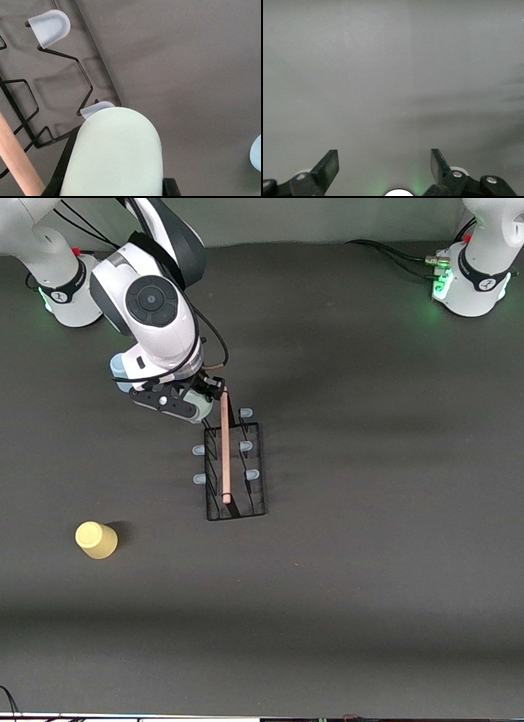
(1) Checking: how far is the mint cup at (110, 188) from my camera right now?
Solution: about 11.6 centimeters
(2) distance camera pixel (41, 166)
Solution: about 34.2 centimeters
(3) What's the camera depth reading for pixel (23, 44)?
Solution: about 30.4 centimeters
